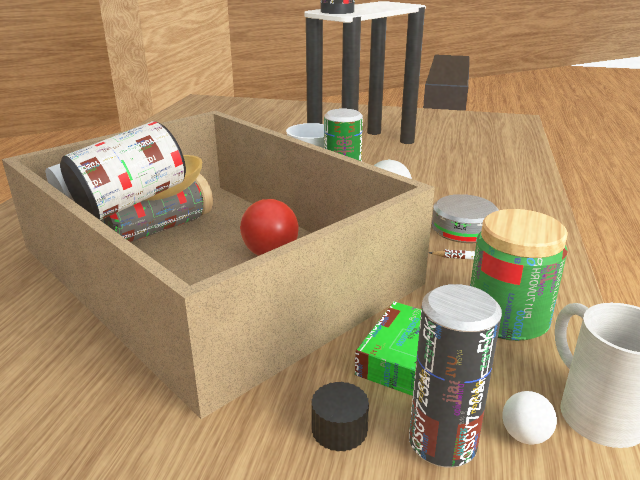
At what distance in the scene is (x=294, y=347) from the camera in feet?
1.744

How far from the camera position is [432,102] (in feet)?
7.236

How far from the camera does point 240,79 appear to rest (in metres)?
3.480

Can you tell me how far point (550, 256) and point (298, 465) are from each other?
288mm

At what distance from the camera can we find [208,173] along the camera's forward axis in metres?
0.874

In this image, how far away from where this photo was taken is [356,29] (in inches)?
34.57

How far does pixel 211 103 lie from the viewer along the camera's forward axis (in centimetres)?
134.6

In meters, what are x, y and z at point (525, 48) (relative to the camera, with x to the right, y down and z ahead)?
(1.550, -1.445, 4.360)

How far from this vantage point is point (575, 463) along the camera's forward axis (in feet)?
1.436

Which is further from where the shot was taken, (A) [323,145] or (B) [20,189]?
(A) [323,145]

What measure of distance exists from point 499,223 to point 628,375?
0.183 meters

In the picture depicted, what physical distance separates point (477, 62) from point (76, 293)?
13.400ft

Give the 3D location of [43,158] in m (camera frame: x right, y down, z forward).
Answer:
(-0.334, -0.098, 0.698)

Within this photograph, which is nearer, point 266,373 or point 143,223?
point 266,373

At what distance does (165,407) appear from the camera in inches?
19.28

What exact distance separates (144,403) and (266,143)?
15.55 inches

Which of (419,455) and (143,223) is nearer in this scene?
(419,455)
